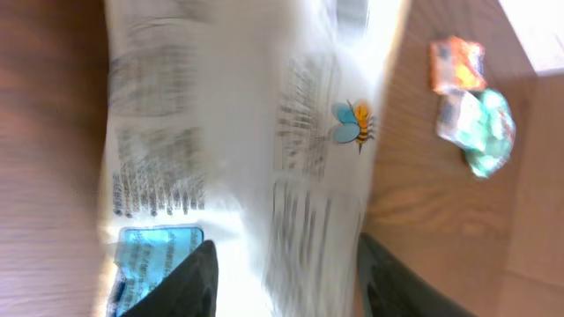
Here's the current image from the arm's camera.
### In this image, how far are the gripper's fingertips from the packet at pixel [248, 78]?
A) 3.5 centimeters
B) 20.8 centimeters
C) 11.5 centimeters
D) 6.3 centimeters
C

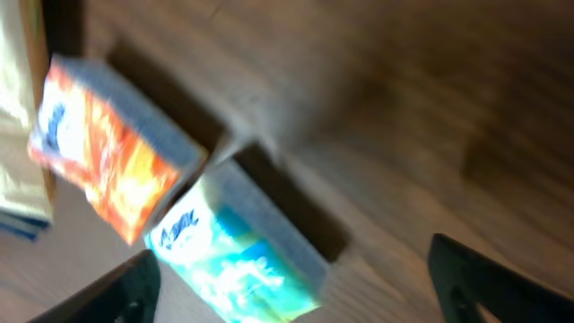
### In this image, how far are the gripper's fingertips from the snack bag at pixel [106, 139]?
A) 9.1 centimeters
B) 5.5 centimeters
A

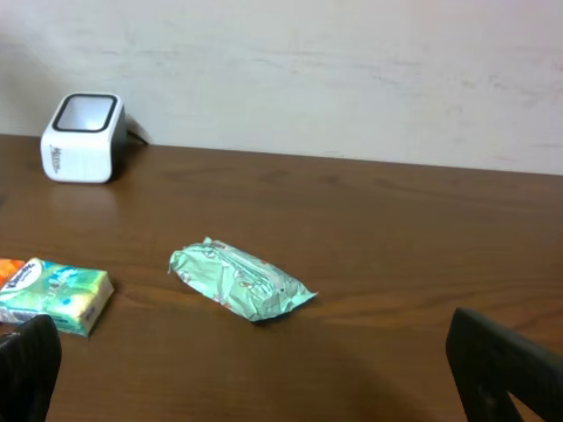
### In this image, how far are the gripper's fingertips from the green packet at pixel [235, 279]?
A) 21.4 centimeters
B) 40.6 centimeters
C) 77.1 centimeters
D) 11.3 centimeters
A

